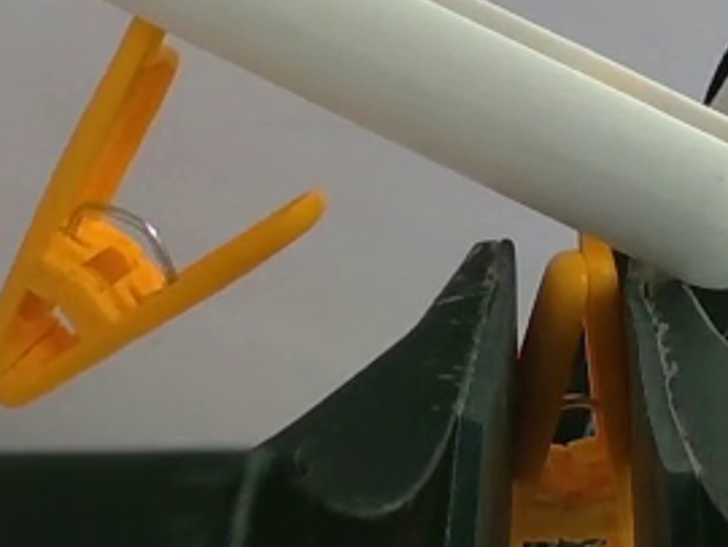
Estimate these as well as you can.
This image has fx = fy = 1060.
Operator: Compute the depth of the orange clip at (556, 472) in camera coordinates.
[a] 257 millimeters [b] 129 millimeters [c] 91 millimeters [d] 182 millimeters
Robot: [b] 129 millimeters
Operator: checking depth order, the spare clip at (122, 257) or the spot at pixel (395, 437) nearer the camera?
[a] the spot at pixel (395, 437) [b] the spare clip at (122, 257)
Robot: [a] the spot at pixel (395, 437)
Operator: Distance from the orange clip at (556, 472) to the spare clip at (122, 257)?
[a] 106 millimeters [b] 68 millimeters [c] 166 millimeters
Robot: [b] 68 millimeters
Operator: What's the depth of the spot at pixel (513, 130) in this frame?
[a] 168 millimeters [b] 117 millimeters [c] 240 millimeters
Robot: [b] 117 millimeters
